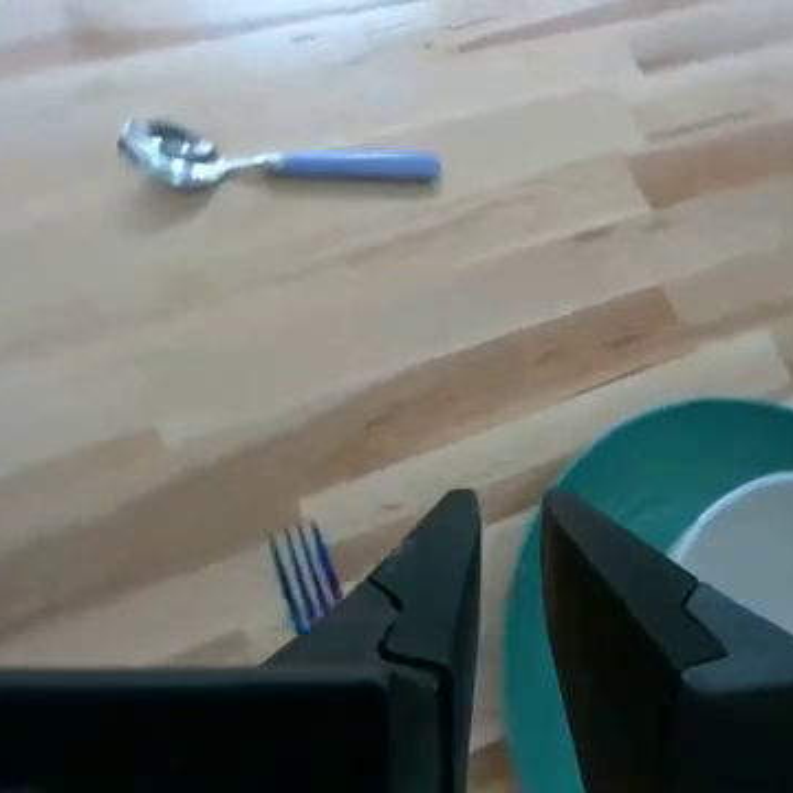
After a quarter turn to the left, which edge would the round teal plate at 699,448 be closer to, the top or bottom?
top
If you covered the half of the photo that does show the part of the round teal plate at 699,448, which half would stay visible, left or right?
left
